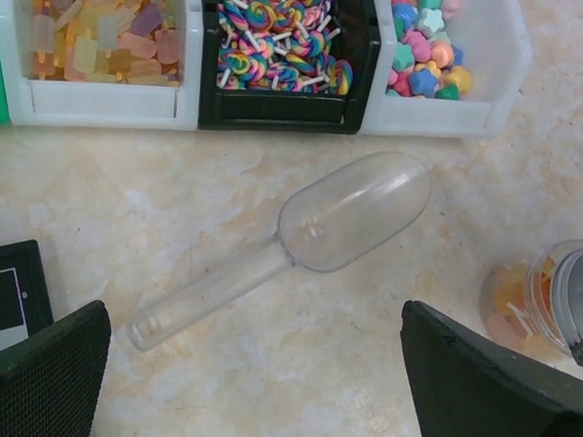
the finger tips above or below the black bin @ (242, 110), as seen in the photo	below
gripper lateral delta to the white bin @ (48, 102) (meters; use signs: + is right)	-0.13
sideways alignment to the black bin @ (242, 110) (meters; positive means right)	-0.01
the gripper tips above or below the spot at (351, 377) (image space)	above
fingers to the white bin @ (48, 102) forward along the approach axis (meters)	0.20
